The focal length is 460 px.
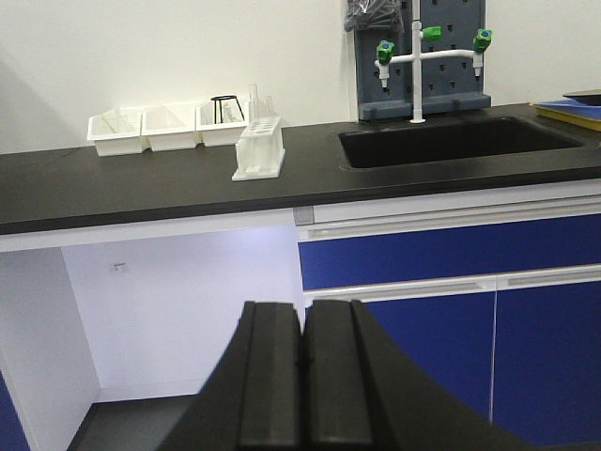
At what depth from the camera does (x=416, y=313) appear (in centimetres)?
94.9

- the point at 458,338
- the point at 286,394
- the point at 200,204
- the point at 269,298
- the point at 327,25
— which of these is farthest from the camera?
the point at 327,25

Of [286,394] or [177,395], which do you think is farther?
[177,395]

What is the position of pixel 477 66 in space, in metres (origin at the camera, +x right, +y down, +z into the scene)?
(0.451, -0.366, 1.201)

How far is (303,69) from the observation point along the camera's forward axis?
1503mm

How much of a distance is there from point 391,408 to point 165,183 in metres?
1.00

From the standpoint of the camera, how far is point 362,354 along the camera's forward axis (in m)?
0.09

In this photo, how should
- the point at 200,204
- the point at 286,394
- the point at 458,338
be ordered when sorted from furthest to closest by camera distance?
the point at 458,338 → the point at 200,204 → the point at 286,394

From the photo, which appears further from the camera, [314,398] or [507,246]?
[507,246]

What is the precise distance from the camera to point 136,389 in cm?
140.8

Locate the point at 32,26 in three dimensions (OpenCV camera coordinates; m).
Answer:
(-0.837, -0.571, 1.468)

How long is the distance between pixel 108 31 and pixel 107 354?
98.7 centimetres

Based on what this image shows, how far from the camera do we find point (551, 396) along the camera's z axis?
1.02 meters

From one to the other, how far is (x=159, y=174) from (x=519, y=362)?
89.8 cm

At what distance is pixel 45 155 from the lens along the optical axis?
151.1 centimetres

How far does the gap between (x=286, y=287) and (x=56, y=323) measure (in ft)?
1.99

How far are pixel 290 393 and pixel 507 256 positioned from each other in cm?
93.0

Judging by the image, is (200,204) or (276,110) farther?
(276,110)

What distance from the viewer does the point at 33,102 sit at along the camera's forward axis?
154.6 centimetres

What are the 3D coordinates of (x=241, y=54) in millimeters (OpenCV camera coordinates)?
(-187, -495, 1488)

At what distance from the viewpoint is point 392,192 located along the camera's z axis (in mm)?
850

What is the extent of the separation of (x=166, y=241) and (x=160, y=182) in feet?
0.91

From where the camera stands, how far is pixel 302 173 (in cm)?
99.2
